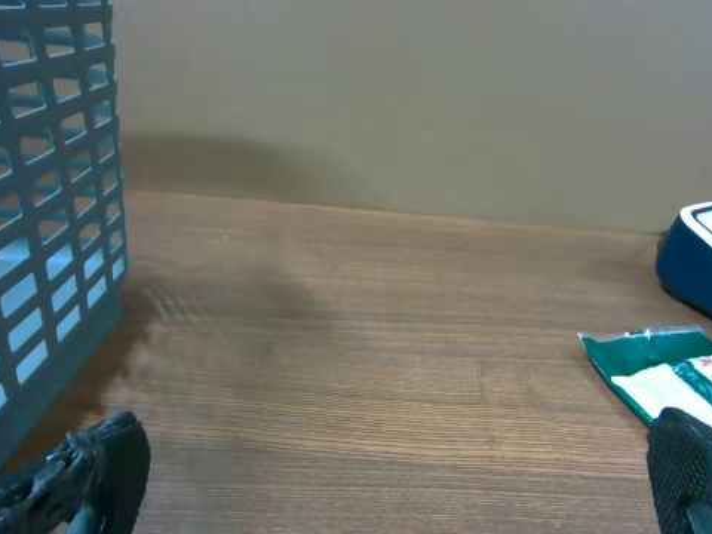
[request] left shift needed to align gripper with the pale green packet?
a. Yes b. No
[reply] b.
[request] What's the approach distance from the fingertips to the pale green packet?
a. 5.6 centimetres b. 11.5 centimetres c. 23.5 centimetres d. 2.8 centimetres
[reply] c.
